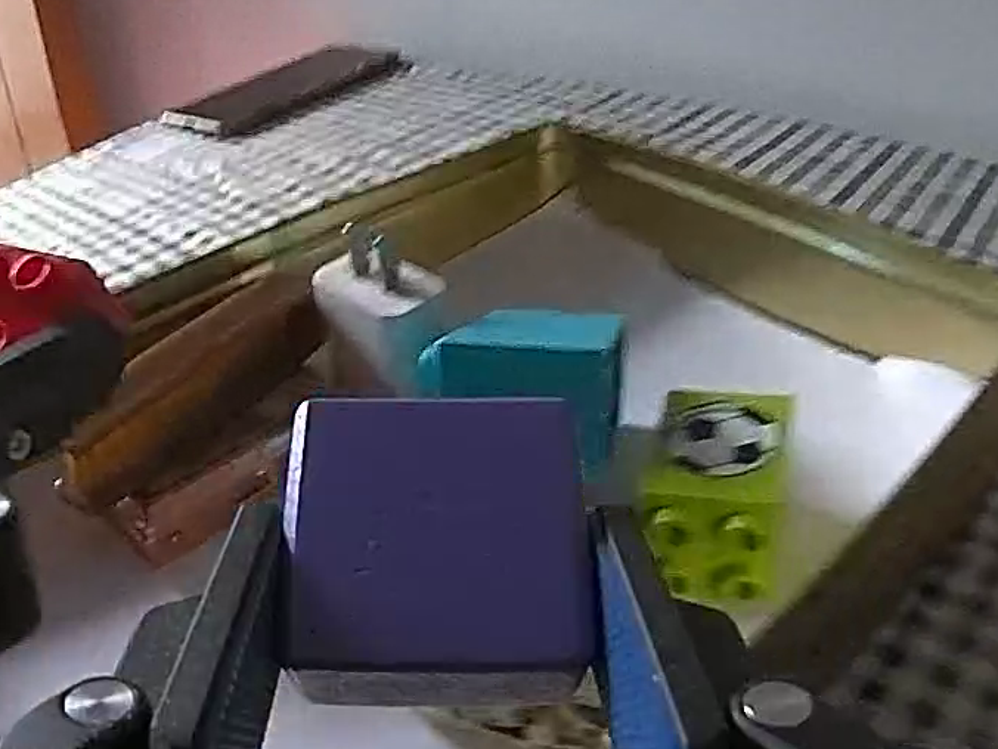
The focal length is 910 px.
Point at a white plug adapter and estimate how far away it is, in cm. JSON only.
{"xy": [377, 313], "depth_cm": 22.5}
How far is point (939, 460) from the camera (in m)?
0.16
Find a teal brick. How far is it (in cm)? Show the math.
Location: (532, 373)
Edges: (414, 380), (620, 398)
Span in the image = √((620 - 414)² + (398 - 380)²) = 207 px
Real span ≈ 4.6 cm
Distance from the camera = focal length × real span / span in the image = 910 × 4.6 / 207 = 20.2 cm
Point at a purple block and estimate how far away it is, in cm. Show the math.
Location: (436, 550)
Edges: (280, 551), (592, 555)
Span in the image = √((592 - 280)² + (555 - 551)²) = 312 px
Real span ≈ 3.8 cm
Distance from the camera = focal length × real span / span in the image = 910 × 3.8 / 312 = 11.1 cm
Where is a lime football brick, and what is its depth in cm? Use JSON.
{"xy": [716, 491], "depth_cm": 17.7}
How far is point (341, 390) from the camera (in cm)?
25.3
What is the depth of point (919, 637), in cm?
17.6
